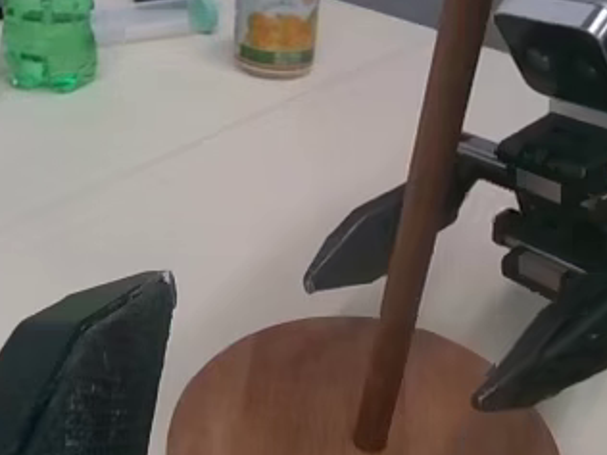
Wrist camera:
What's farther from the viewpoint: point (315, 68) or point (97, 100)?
point (315, 68)
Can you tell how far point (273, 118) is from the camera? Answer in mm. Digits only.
519
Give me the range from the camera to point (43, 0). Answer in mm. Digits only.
485
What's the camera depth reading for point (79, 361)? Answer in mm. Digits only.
74
